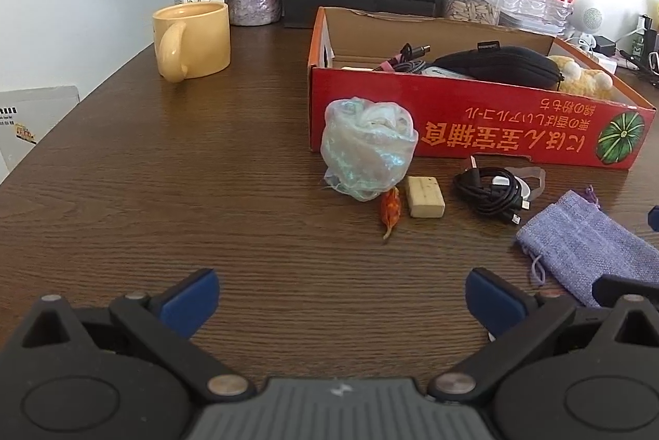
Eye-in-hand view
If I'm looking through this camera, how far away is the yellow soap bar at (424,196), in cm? ~25.0 cm.
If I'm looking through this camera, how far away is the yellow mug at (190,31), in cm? ~39.0 cm.
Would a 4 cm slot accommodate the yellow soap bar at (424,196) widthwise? Yes.
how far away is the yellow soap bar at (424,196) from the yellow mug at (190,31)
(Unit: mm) ~315 mm.
